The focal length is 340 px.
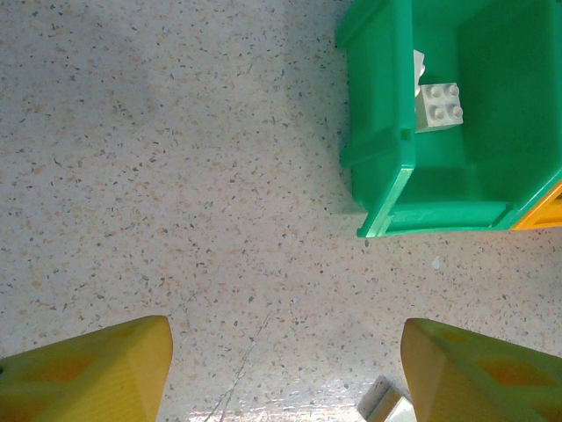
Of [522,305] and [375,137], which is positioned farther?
[522,305]

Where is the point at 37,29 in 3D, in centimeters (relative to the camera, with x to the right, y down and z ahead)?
(-15.1, -11.2, 20.9)

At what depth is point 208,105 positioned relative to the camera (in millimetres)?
233

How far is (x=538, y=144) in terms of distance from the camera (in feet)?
0.714

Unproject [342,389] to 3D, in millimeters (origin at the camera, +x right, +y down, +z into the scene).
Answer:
(45, 130, 247)

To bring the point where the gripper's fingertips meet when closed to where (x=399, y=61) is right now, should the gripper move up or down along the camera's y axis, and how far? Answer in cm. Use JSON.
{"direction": "up", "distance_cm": 11.4}

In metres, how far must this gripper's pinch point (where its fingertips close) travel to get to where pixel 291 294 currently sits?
0.150

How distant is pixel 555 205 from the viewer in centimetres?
24.7

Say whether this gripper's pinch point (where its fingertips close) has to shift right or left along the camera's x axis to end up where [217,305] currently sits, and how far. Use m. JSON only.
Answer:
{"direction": "left", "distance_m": 0.044}

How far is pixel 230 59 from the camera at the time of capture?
238mm

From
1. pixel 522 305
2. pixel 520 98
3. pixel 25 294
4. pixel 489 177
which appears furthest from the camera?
pixel 522 305

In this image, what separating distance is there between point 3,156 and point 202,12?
156 millimetres

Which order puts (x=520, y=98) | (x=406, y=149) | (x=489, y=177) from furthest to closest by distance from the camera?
1. (x=489, y=177)
2. (x=520, y=98)
3. (x=406, y=149)

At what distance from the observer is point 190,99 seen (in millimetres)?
230

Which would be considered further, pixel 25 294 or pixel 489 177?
pixel 489 177

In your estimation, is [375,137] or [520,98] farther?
[520,98]

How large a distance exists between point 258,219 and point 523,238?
0.769 ft

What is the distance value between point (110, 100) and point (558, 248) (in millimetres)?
384

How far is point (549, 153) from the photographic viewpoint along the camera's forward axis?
0.695ft

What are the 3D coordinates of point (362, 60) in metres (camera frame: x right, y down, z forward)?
(0.055, -0.102, 0.230)

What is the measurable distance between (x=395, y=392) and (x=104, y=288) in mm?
216

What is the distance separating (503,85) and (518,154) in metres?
0.051

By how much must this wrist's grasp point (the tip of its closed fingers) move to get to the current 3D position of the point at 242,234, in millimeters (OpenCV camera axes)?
(-27, -18, 142)

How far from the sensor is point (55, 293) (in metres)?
0.205

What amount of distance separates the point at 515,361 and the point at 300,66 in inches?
9.07

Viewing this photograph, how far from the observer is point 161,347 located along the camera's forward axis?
8.7 cm

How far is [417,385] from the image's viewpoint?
0.083 m
